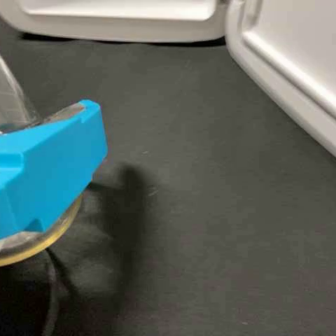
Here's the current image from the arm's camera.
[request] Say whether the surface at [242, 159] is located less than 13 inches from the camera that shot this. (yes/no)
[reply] yes
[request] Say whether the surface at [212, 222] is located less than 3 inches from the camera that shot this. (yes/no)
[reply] no
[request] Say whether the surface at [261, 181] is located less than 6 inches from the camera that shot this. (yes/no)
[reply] no
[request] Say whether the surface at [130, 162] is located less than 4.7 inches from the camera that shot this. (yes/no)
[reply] no
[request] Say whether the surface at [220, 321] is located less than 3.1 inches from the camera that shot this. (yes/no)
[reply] no
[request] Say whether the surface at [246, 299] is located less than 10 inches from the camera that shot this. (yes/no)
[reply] yes
